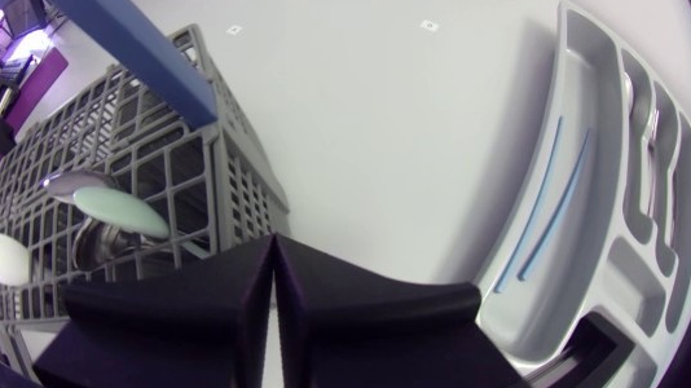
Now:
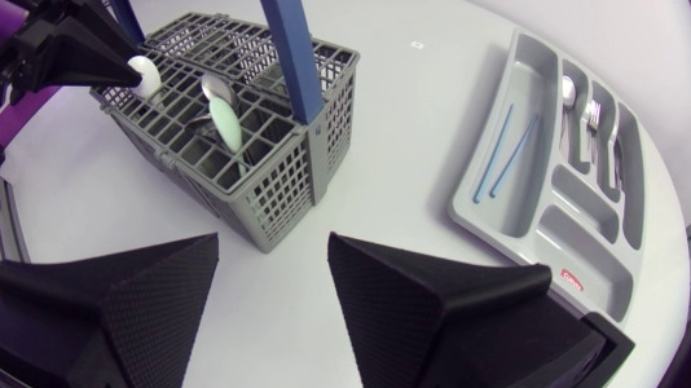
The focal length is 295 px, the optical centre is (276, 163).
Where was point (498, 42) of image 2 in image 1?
[538, 16]
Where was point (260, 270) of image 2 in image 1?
hidden
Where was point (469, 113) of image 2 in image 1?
[503, 136]
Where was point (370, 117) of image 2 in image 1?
[355, 152]
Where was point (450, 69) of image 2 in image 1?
[478, 61]
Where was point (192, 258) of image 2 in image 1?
on the gripper
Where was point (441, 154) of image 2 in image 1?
[458, 214]
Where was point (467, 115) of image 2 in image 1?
[502, 141]
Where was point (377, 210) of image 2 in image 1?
hidden
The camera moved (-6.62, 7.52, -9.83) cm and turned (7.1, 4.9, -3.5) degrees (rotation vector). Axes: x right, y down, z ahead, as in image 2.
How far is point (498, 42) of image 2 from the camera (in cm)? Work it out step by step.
Same point in image 1: (538, 16)
Lens distortion: too large to triangulate
Estimated depth ≈ 37.5 cm
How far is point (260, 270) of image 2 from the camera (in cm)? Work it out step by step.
Same point in image 1: hidden, so can't triangulate
Estimated depth ≈ 24.8 cm
